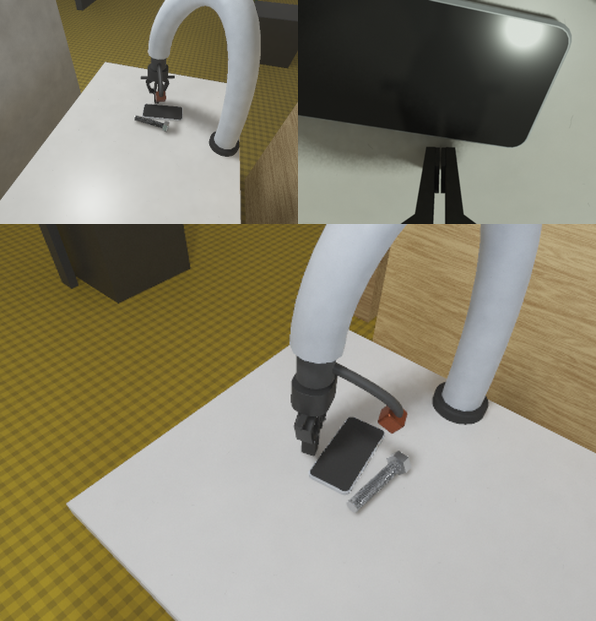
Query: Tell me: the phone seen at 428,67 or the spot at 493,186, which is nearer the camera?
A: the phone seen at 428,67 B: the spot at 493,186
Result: A
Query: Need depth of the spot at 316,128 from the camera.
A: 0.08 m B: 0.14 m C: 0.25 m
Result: B
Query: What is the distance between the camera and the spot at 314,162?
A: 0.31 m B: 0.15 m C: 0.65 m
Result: B
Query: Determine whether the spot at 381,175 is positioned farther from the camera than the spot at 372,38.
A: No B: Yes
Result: B
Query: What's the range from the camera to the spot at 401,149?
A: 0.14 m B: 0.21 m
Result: A
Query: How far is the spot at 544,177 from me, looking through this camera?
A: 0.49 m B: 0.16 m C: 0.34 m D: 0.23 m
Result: B
